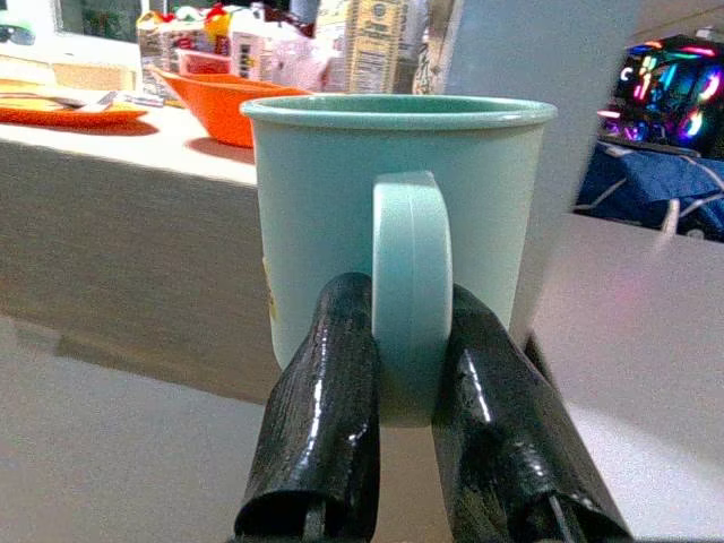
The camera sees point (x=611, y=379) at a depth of 29.3 cm.
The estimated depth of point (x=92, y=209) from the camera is 31.5 cm.
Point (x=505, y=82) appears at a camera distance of 25.0 cm.
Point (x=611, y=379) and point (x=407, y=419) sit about 26.8 cm from each other.
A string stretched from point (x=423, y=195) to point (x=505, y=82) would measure 20.4 cm.
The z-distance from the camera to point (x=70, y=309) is 35.5 cm.
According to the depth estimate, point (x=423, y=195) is 7.9 cm from the camera.
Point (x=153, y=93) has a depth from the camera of 70.7 cm.
